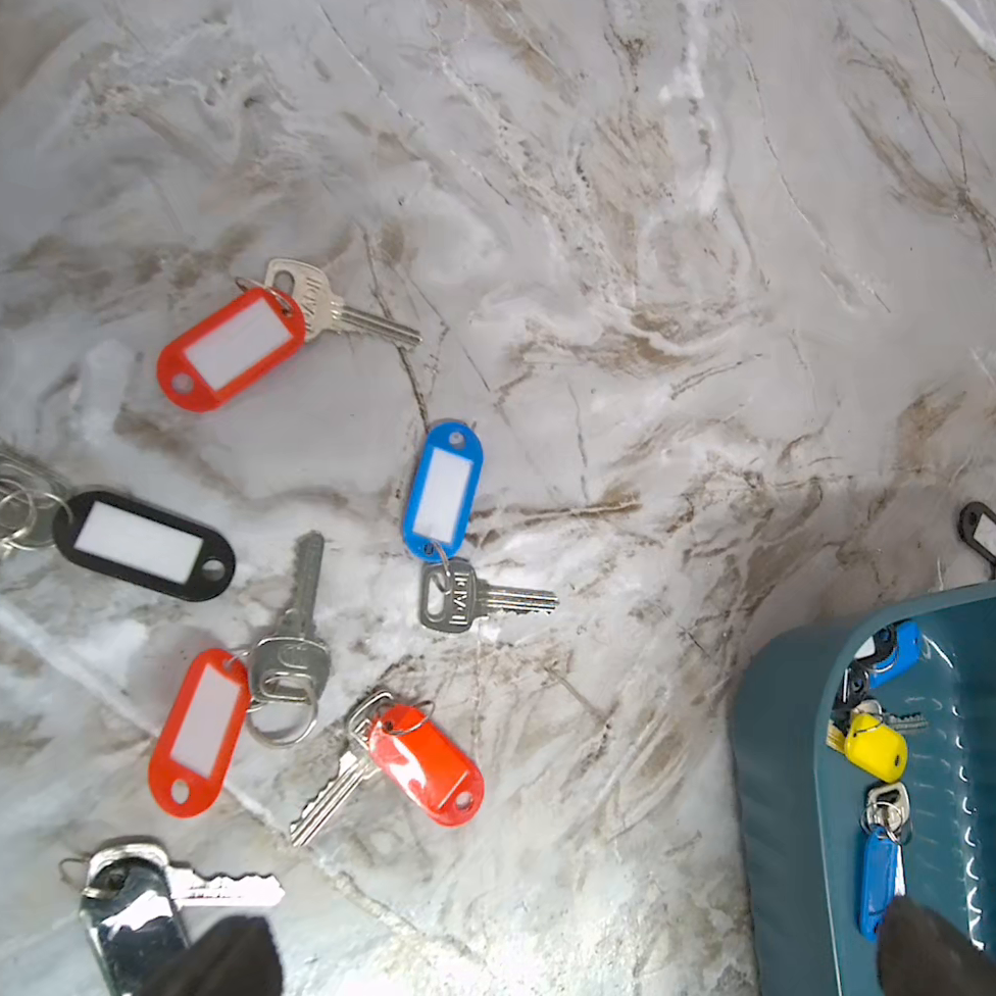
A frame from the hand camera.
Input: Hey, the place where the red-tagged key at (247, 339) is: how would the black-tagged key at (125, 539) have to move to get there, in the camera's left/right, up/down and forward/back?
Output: 28 mm right, 60 mm up and 17 mm forward
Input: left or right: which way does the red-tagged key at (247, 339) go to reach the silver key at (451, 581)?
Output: right
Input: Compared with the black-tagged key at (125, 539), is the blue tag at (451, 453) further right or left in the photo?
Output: right
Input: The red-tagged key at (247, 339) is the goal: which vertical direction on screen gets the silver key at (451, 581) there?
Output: up
